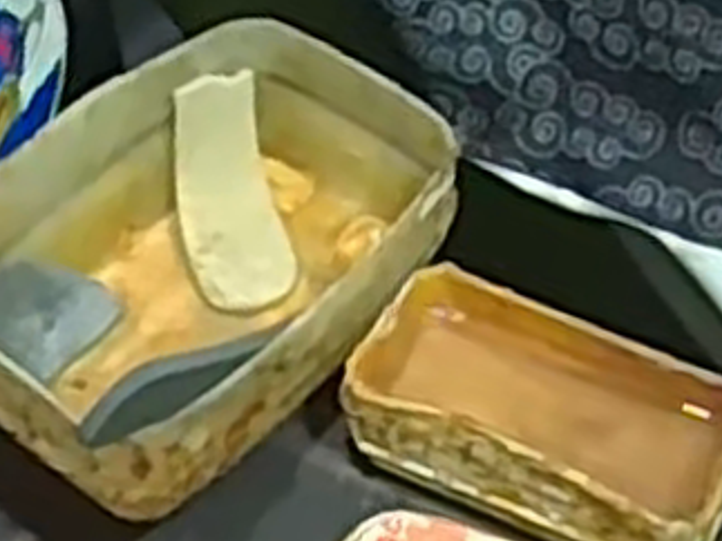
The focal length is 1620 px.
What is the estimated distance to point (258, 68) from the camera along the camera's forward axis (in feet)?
2.036

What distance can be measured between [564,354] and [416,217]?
0.069m

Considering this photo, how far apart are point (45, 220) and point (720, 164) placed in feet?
0.882

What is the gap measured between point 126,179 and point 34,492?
12.1cm

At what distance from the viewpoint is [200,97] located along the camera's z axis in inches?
24.15

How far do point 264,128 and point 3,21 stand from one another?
4.64 inches

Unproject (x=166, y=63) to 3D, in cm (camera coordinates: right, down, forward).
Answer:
(-7.2, -7.7, 59.7)

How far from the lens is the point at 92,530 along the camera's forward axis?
579 millimetres

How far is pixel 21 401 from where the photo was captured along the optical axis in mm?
512

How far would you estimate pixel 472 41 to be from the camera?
0.680 meters

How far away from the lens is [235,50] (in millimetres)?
613

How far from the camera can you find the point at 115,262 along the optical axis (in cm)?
61.0

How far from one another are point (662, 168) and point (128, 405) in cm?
28.4

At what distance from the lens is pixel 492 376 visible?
0.564m

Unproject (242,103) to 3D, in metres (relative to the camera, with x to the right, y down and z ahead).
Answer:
(-0.046, -0.064, 0.622)

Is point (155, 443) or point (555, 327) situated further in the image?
point (555, 327)

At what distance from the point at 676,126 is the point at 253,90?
175 millimetres

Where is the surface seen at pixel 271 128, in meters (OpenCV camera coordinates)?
(-0.035, -0.056, 0.633)

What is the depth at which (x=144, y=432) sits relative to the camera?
19.17 inches

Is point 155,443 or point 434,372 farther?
point 434,372
